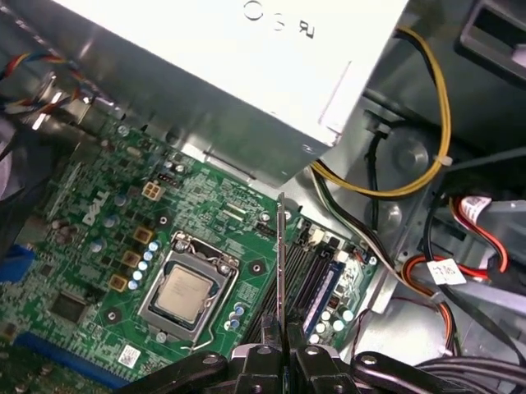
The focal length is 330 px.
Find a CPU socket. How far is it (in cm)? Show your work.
Location: (183, 297)
Edges: (166, 333), (206, 259)
Apparent size = sqrt((206 - 166)**2 + (333 - 259)**2) = 84 px
True size ~ 5.8 cm
Depth = focal length * true size / apparent size = 330 * 5.8 / 84 = 22.8 cm
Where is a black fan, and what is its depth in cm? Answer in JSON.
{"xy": [28, 159], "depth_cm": 16.5}
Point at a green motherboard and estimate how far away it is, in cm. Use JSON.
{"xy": [150, 272], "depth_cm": 22.6}
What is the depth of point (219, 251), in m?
0.232
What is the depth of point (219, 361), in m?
0.097
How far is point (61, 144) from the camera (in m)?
0.173
